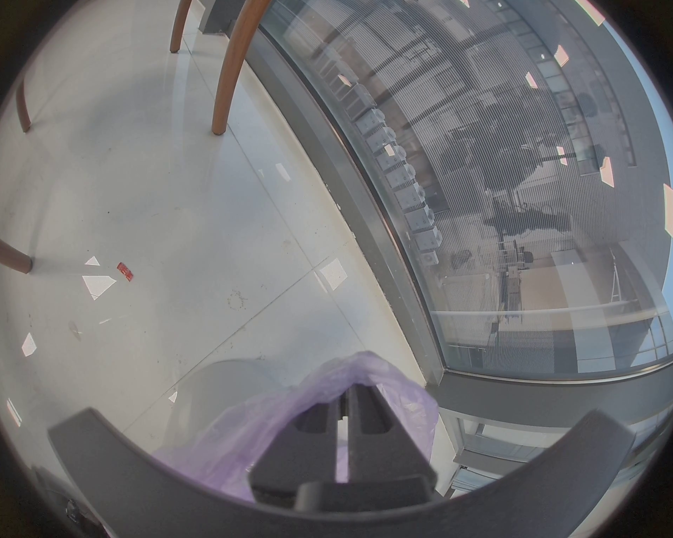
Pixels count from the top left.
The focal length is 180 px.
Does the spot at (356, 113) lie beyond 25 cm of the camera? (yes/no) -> Yes
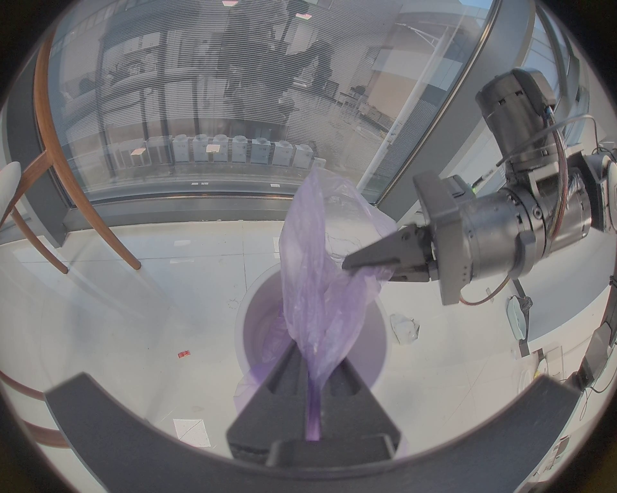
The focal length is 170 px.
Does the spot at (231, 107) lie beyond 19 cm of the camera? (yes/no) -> Yes
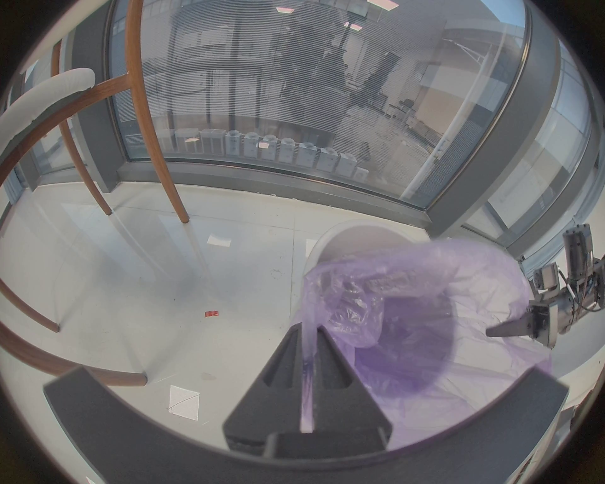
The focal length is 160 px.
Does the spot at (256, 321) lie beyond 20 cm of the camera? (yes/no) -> Yes
